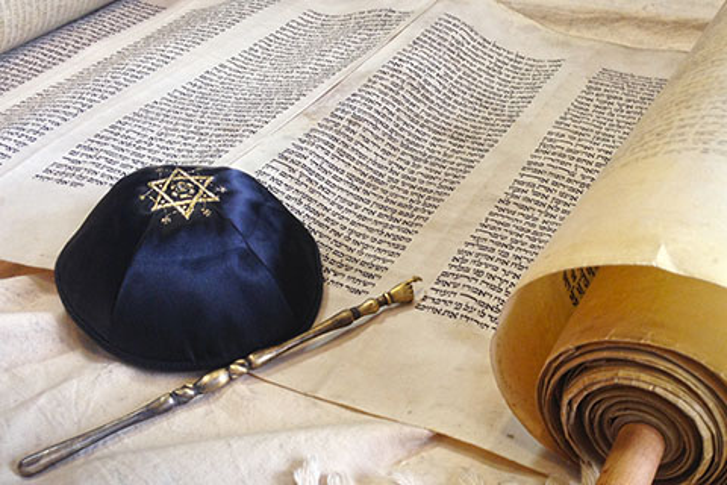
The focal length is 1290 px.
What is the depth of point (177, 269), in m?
0.775
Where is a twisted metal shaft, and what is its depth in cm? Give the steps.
Pixel: (212, 379)
Edges: (18, 470), (418, 279)
Size in pixels = √((418 - 18)² + (470 - 279)²) = 443 px
True size ≈ 25.7 cm
Distance = focal length × true size / size in pixels = 1290 × 25.7 / 443 = 74.8 cm
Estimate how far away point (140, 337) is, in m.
0.772
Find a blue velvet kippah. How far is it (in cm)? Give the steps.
Pixel: (190, 270)
Edges: (56, 270), (320, 267)
Size in pixels = √((320 - 56)² + (270 - 267)²) = 264 px
True size ≈ 16.1 cm
Distance = focal length × true size / size in pixels = 1290 × 16.1 / 264 = 78.7 cm
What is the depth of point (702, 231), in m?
0.633
